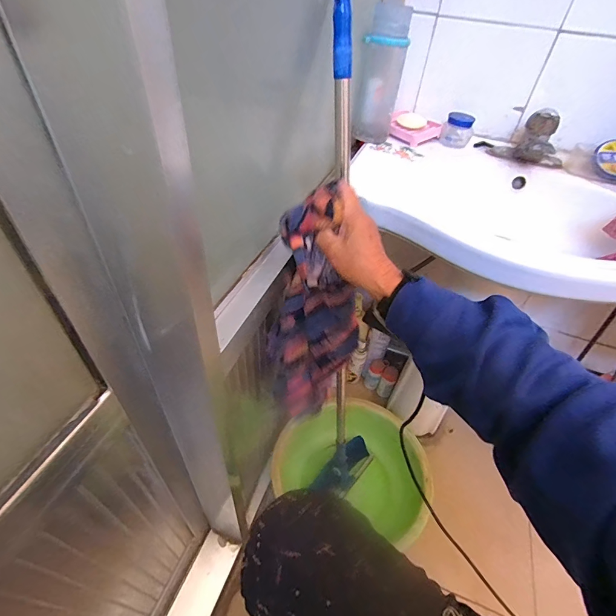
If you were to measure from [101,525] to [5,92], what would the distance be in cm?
43.1

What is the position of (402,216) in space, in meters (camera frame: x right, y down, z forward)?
(0.132, -0.127, 0.493)

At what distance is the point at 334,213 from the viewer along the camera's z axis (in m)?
0.421

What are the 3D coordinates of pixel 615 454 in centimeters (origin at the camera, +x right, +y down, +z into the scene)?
(20.0, 9.5, 23.1)

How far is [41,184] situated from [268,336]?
397 mm

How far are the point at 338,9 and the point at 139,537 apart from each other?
2.416 ft

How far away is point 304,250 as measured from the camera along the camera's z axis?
437 mm

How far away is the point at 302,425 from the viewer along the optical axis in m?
0.841

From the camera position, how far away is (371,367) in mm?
1048

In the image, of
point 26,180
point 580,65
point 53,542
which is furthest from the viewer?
point 580,65

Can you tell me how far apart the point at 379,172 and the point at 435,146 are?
128 mm

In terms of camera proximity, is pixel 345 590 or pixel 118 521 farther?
pixel 118 521

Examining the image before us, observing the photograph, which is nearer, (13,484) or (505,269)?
(13,484)

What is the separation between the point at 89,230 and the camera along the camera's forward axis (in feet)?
0.852

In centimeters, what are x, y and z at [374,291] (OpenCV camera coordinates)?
(7.3, -1.8, 39.3)

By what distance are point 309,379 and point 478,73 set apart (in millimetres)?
664

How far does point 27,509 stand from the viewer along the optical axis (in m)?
0.292

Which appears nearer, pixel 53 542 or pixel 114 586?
pixel 53 542

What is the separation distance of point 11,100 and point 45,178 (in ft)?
0.142

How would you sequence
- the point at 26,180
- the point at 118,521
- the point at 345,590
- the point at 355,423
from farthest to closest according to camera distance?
the point at 355,423
the point at 118,521
the point at 345,590
the point at 26,180

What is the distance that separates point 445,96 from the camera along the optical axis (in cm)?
72.3

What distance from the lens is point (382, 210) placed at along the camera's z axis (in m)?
0.510

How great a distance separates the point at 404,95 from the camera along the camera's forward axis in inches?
29.45
